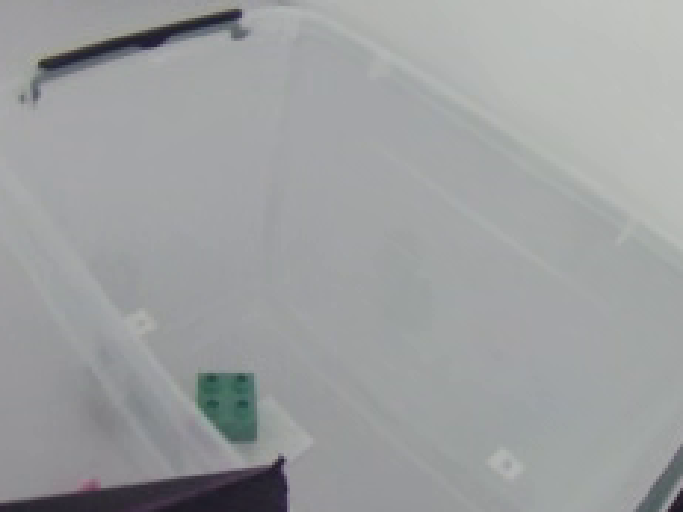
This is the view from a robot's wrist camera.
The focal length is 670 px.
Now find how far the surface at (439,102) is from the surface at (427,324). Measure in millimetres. 112 millimetres or so.
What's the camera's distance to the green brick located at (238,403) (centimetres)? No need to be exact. Its depth is about 34 centimetres.
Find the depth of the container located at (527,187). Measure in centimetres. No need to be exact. Roughly 27 centimetres from the viewpoint.
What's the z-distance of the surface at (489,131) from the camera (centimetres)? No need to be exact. The camera is 28 centimetres from the surface at (489,131).
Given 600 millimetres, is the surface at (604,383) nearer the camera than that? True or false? true
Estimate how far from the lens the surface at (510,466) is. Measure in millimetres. Maybe 333 millimetres.
